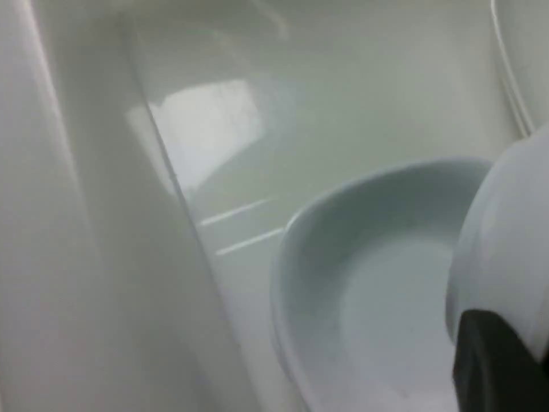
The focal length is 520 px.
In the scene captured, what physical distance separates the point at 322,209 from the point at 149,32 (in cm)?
16.8

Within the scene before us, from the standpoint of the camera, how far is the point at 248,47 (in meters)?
0.307

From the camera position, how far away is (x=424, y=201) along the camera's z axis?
227mm

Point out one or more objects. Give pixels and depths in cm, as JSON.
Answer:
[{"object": "dish", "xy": [540, 229], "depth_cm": 9.6}]

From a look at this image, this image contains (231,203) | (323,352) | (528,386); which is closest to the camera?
(528,386)

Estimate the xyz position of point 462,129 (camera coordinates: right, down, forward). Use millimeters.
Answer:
(106, -43, 286)

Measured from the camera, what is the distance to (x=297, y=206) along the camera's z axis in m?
0.271

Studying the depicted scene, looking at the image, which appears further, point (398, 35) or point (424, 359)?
point (398, 35)

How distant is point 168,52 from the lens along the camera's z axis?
0.306m

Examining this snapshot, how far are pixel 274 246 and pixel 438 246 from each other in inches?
3.20

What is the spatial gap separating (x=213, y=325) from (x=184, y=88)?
0.134 meters

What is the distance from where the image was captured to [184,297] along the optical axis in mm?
245

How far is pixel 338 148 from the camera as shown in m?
0.283

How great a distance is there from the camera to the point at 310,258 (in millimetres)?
215

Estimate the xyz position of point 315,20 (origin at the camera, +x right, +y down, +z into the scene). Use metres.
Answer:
(0.025, -0.112, 0.314)

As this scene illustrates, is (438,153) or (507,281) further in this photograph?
(438,153)

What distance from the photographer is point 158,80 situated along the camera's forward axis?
0.299 meters

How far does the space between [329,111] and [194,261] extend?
112 mm
